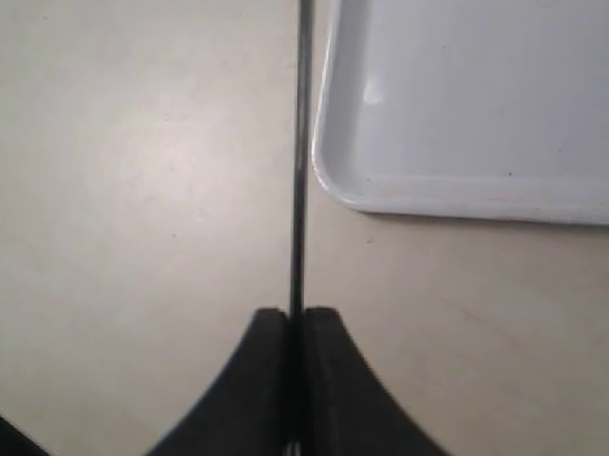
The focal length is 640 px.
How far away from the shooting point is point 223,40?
36.3 centimetres

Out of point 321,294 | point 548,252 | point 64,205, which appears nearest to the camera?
point 548,252

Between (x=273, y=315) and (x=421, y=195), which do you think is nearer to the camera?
(x=273, y=315)

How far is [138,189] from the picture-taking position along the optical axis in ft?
1.222

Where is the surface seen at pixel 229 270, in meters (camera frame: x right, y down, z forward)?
(-0.038, 0.022, 0.328)

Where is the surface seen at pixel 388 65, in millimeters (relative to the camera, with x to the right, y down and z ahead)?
(41, -78, 305)

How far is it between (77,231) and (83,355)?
7.4cm

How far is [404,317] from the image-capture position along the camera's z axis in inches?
10.94

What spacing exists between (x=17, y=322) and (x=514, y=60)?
1.058ft

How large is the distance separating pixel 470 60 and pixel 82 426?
10.90 inches

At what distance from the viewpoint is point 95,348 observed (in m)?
0.363

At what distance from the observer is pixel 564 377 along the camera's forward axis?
24.4cm

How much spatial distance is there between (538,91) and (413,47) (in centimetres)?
6.4

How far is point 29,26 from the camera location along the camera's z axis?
0.460 m

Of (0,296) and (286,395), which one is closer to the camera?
(286,395)

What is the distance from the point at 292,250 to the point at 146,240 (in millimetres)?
101

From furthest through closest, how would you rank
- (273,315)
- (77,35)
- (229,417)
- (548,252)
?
(77,35), (548,252), (273,315), (229,417)

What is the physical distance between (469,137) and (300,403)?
0.197 m

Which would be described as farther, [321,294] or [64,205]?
[64,205]

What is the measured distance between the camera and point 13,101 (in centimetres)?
45.0

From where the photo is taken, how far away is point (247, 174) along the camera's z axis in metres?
0.335

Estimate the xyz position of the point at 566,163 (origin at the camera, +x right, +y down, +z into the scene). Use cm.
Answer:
(10.4, -2.6, 25.6)

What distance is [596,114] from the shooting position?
0.253 metres
